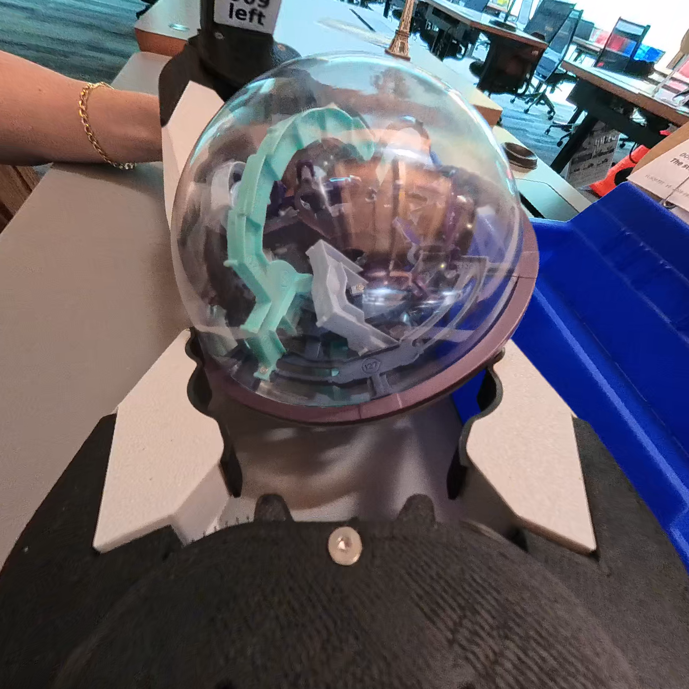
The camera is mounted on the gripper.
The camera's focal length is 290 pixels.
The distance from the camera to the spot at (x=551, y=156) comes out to 3.129 m.
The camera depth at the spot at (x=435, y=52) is 3.053 m.
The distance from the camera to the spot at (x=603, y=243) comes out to 0.284 m.
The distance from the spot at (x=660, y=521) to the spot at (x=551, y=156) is 4.263 m.
